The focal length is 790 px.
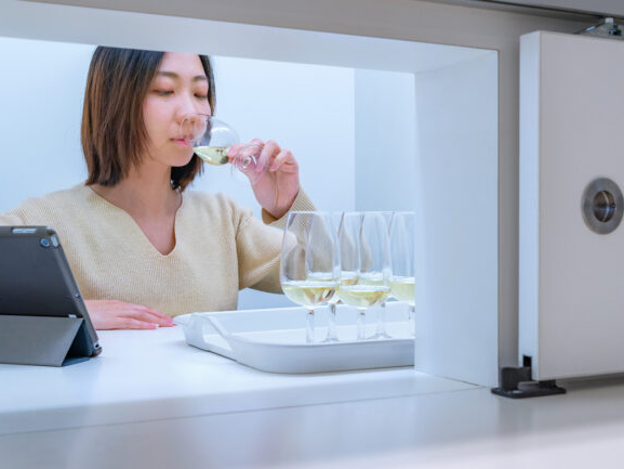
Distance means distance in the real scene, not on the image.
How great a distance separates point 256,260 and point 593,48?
2.46 meters

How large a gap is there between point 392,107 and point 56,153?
1443 mm

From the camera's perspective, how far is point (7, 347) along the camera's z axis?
51.4 inches

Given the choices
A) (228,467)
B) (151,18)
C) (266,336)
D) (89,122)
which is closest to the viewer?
(228,467)

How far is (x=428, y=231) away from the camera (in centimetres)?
120

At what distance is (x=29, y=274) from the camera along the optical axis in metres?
1.25

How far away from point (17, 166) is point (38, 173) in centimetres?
8

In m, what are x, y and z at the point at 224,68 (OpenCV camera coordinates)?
(-0.39, -0.73, 3.49)

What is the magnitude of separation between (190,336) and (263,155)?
4.16 ft

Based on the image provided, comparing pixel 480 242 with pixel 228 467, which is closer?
pixel 228 467

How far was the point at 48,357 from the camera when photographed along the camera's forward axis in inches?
50.4

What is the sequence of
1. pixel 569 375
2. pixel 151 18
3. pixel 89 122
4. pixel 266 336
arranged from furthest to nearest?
pixel 89 122, pixel 266 336, pixel 569 375, pixel 151 18

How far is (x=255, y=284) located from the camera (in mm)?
3599

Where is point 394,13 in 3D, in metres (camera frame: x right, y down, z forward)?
(0.11, -0.29, 1.03)

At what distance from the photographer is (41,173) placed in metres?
3.15

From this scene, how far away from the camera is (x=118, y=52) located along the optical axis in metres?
3.22

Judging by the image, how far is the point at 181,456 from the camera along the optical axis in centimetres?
77

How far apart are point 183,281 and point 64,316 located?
189 centimetres

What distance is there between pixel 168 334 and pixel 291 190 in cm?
178

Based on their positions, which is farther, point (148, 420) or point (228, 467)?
point (148, 420)

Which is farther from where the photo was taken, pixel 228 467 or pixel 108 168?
pixel 108 168

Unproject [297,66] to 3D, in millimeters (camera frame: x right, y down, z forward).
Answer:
(-64, -770, 3622)

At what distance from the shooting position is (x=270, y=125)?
359 centimetres
